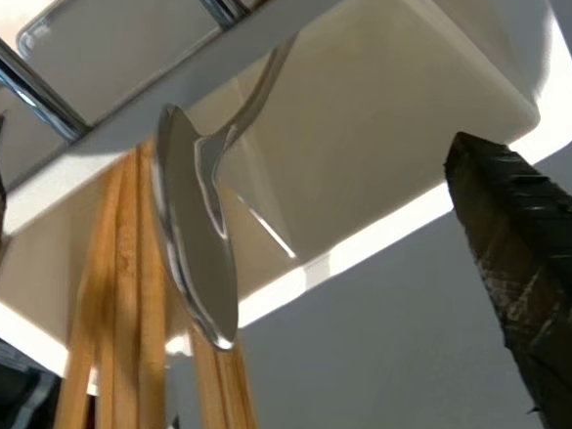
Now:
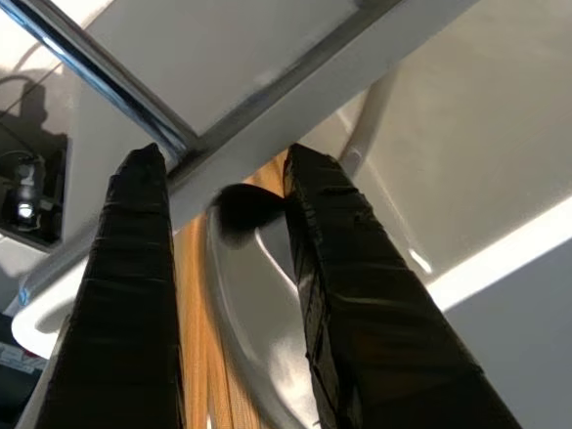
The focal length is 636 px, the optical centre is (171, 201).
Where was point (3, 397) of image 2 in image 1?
out of view
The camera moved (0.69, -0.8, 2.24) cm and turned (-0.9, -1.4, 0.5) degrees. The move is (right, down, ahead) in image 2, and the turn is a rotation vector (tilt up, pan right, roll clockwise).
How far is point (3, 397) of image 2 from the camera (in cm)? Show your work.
Match in image 1: out of view, so can't triangulate
Depth by eye ≈ 77.0 cm
